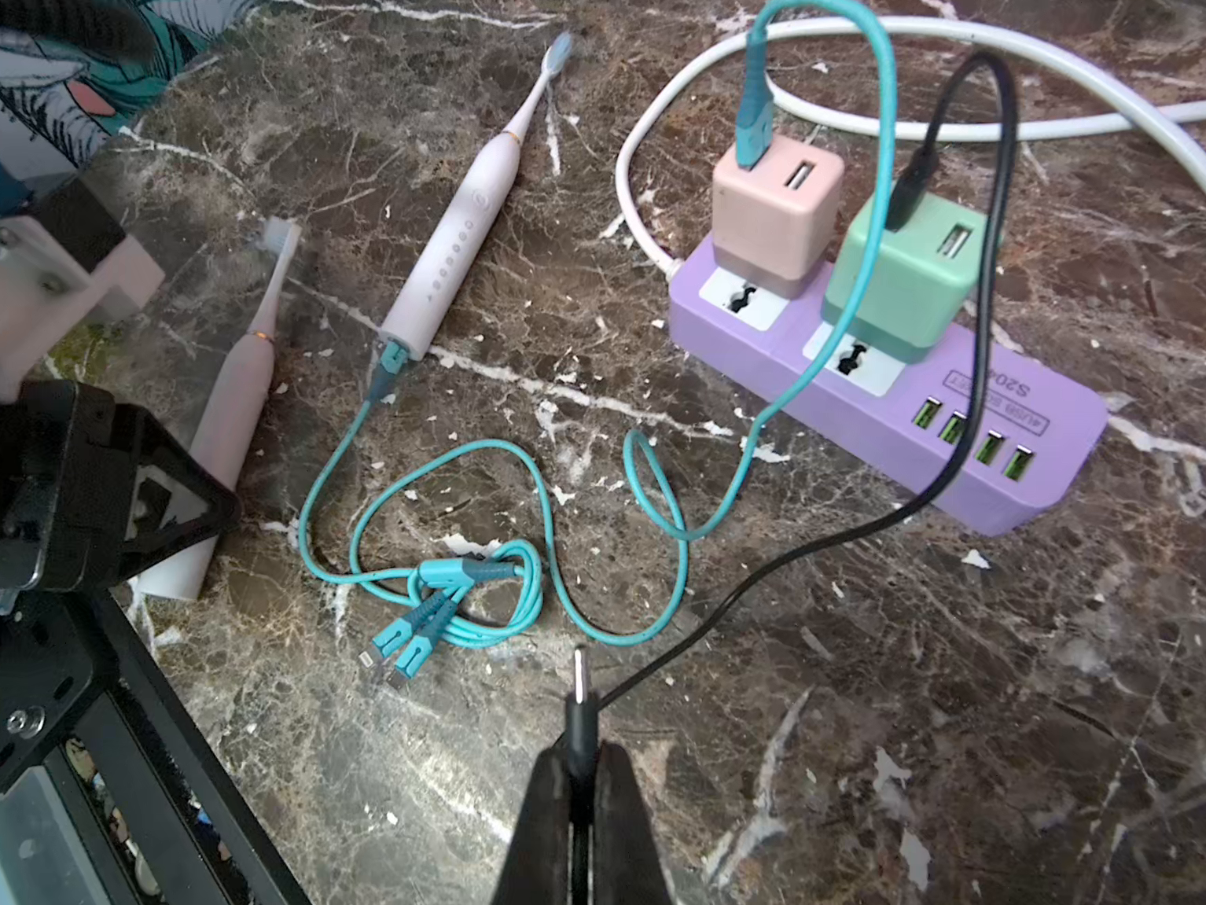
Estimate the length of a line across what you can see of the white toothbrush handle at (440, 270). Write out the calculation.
Real span ≈ 13.2 cm
Endpoints: (401, 343), (514, 136)
Span in pixels = sqrt((514 - 401)^2 + (343 - 136)^2) = 236 px
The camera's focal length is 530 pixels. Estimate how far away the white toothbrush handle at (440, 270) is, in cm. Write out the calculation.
Depth = focal length * real span / span in pixels = 530 * 13.2 / 236 = 29.6 cm
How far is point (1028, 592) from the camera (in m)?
0.191
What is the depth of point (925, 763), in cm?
18.0
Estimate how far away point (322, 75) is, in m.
0.385
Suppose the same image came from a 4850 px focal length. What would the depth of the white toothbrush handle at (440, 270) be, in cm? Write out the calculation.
Depth = focal length * real span / span in pixels = 4850 * 13.2 / 236 = 271.3 cm
